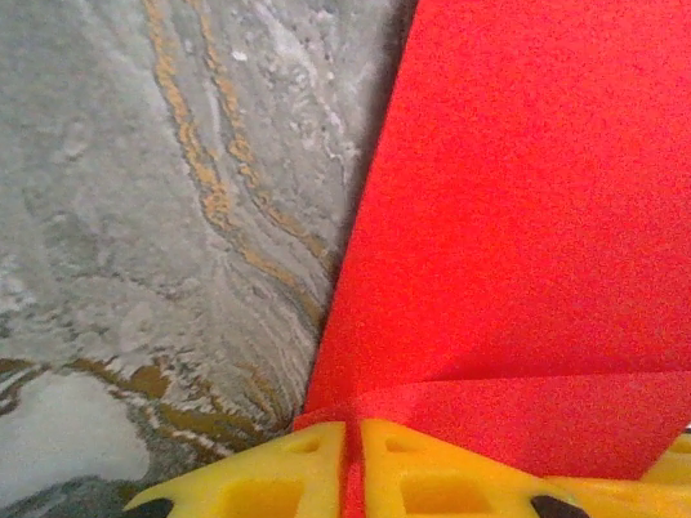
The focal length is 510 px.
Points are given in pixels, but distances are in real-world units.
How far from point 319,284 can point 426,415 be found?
0.040 metres

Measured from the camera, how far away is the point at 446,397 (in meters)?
0.103

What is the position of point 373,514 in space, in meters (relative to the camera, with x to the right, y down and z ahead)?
(0.003, 0.030, 0.060)

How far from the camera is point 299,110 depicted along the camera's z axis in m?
0.070

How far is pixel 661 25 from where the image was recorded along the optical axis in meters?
0.114

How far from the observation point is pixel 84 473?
0.066 m

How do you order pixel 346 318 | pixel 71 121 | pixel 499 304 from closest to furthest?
pixel 71 121
pixel 346 318
pixel 499 304

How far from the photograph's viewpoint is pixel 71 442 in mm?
63

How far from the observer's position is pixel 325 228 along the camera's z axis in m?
0.078

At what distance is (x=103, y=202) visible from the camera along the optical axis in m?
0.058

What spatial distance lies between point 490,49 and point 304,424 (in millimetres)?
72

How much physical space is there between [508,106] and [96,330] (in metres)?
0.079

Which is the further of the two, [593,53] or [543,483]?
[593,53]

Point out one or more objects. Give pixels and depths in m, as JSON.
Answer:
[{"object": "sheet", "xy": [529, 205], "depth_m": 0.105}]

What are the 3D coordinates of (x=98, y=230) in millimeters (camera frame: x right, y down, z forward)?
(-29, -3, 58)

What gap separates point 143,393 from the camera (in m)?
0.067

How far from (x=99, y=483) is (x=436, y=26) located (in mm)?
83

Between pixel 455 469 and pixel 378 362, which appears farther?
pixel 378 362
